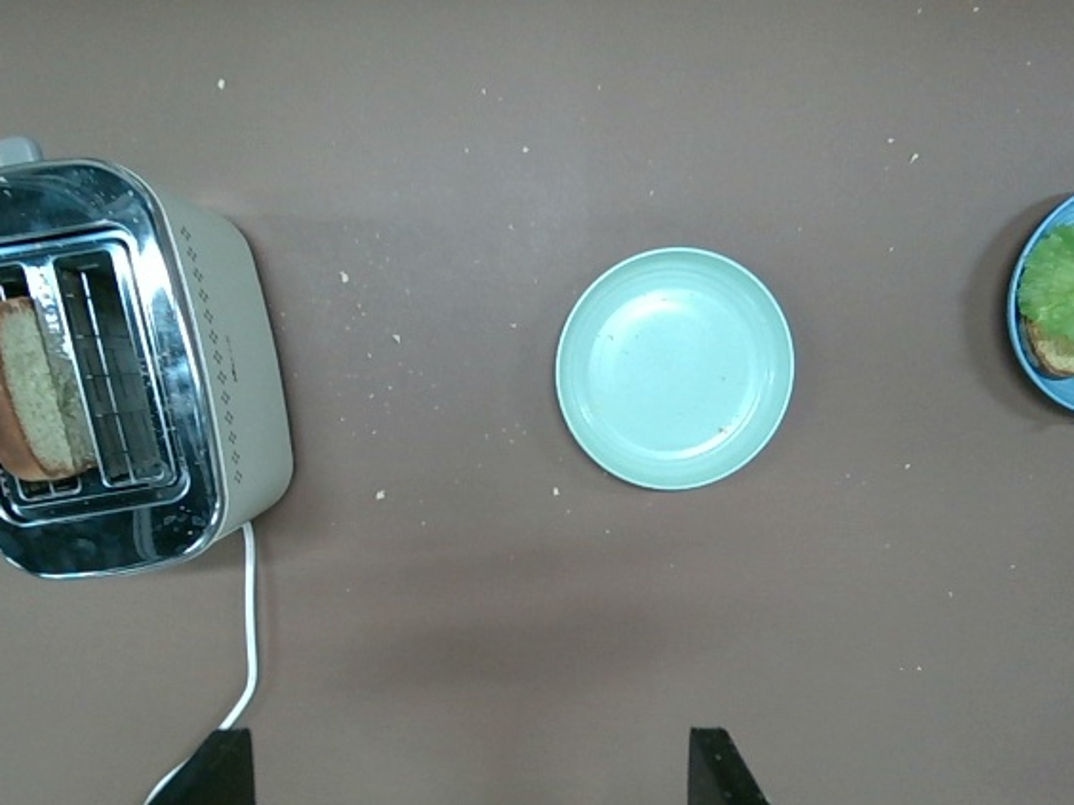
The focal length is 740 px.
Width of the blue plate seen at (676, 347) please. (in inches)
Maybe 7.7 inches.
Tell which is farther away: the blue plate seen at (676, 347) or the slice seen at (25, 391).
Looks like the blue plate.
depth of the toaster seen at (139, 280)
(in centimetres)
I'd say 42.9 centimetres.
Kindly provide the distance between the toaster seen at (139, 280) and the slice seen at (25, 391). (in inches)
Best guess: 3.4 inches.
